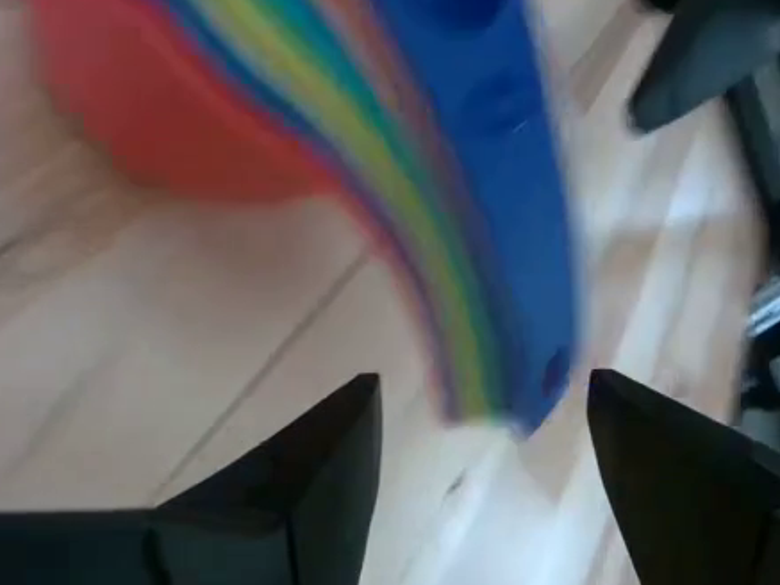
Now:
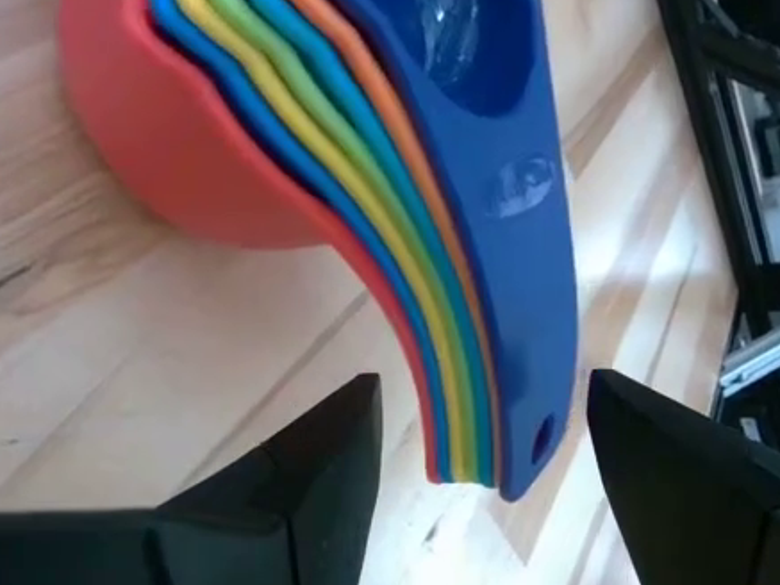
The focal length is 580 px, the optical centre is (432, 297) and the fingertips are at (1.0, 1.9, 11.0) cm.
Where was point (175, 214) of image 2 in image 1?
[158, 178]
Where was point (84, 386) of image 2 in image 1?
[82, 361]
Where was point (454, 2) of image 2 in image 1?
out of view
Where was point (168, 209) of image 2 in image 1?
[150, 173]
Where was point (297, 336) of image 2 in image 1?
[296, 300]
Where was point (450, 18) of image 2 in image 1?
out of view
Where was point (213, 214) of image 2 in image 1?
[193, 173]
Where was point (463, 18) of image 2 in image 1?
out of view
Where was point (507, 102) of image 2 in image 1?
[486, 13]
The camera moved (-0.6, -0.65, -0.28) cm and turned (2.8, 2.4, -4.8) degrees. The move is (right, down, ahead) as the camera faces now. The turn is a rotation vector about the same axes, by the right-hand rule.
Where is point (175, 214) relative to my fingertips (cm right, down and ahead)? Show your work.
In image 1: (158, 178)
Lens distortion: small
With the camera's turn undone = (158, 178) rotated by (-2.8, -2.4, 4.8) degrees = (141, 181)
Parallax in x = 141 - 175 = -34 px
Pixels from centre = 141 - 432 = -291 px
Depth = (focal length * move right - pixels from centre * move ahead) / parallax = (580 * (-0.6) - (-291) * (-0.28)) / (-34) = (-348 - 81.48) / (-34) = -429.48 / (-34) = 12.6 cm
Right of the camera = (x - centre x) * depth / focal length = (175 - 432) * 12.6 / 580 = -5.6 cm
Down from the camera = (y - centre y) * depth / focal length = (214 - 297) * 12.6 / 580 = -1.8 cm
Offset = (right, down, depth) - fingertips = (-5.6, -1.8, 12.6) - (1.0, 1.9, 11.0) = (-6.6, -3.7, 1.6) cm
Between the fingers? no
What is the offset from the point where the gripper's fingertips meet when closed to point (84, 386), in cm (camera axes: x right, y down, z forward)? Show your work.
In image 1: (82, 361)
Lens distortion: small
With the camera's turn undone = (82, 361) rotated by (-2.8, -2.4, 4.8) degrees = (40, 360)
Parallax in x = 40 - 84 = -44 px
Pixels from centre = 40 - 432 = -392 px
Depth = (focal length * move right - pixels from centre * move ahead) / parallax = (580 * (-0.6) - (-392) * (-0.28)) / (-44) = (-348 - 109.76) / (-44) = -457.76 / (-44) = 10.4 cm
Right of the camera = (x - centre x) * depth / focal length = (84 - 432) * 10.4 / 580 = -6.2 cm
Down from the camera = (y - centre y) * depth / focal length = (386 - 297) * 10.4 / 580 = 1.6 cm
Offset = (right, down, depth) - fingertips = (-6.2, 1.6, 10.4) - (1.0, 1.9, 11.0) = (-7.2, -0.3, -0.6) cm
Between the fingers? no
